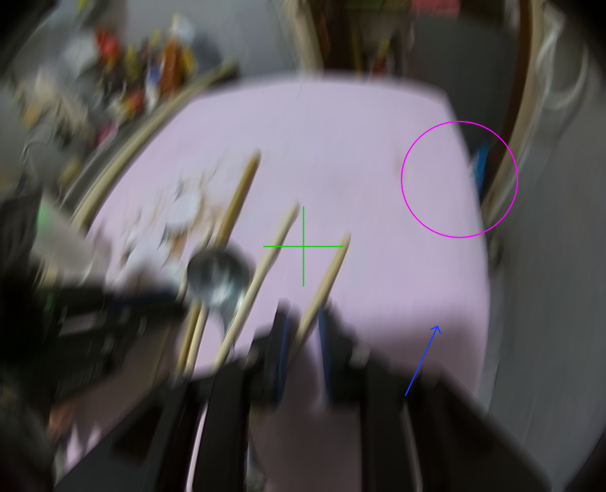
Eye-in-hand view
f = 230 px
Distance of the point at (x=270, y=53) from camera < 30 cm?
no
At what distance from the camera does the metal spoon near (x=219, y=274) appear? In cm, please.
It's roughly 13.6 cm from the lens.
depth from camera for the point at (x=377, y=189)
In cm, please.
Roughly 15.9 cm.
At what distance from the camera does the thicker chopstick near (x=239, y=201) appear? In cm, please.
I'd say 18.4 cm.
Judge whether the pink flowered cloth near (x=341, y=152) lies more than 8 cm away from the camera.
yes
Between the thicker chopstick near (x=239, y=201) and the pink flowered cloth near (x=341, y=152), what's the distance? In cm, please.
I'd say 9.8 cm.
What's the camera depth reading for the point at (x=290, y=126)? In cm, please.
Roughly 22.5 cm from the viewpoint.
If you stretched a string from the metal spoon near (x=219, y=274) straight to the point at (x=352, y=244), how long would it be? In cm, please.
Roughly 8.4 cm.
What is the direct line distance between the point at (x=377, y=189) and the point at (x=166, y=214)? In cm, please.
Approximately 19.3 cm.
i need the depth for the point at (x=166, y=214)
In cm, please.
About 20.1 cm from the camera.
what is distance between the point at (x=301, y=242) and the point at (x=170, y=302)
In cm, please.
They're about 10.1 cm apart.
